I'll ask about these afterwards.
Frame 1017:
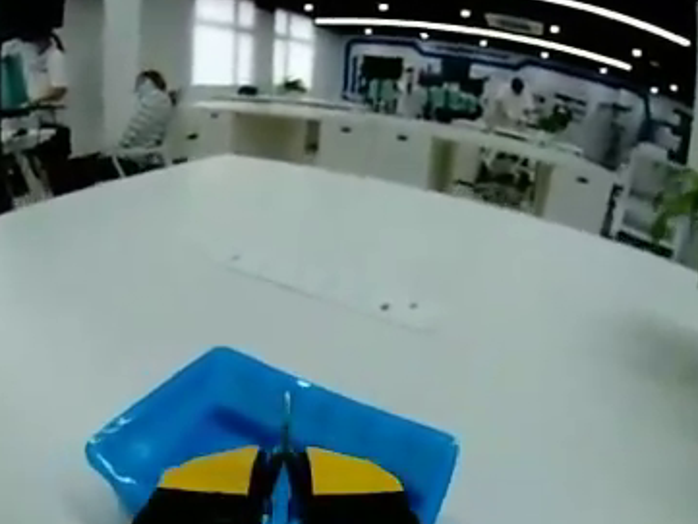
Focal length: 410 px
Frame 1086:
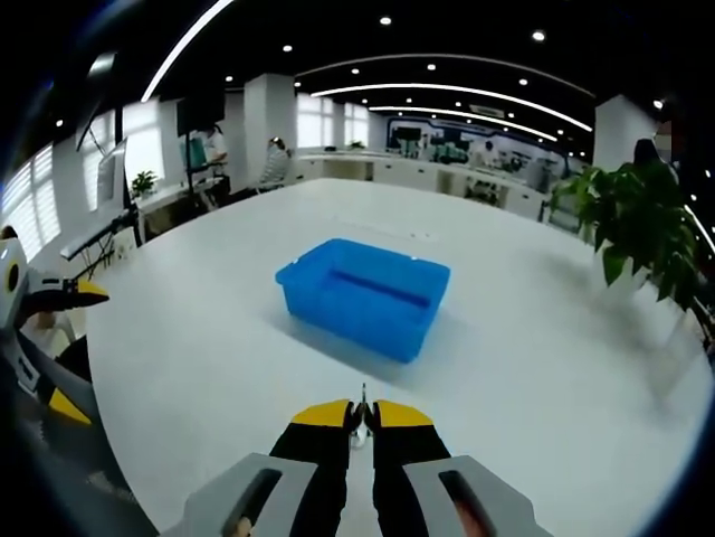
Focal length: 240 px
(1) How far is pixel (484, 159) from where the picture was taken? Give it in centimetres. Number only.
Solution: 379.4
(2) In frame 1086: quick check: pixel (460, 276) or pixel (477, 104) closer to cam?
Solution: pixel (460, 276)
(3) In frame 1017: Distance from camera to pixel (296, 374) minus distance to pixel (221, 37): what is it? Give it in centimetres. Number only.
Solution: -422.6
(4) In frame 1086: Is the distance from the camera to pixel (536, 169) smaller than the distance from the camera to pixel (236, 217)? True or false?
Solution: false
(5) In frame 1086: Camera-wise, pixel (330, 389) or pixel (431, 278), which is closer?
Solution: pixel (330, 389)
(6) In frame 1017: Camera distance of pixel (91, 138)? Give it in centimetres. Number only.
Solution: 376.8
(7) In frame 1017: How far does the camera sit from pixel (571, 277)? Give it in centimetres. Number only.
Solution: 58.1
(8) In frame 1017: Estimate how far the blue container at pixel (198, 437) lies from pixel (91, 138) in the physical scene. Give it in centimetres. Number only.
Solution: 471.3
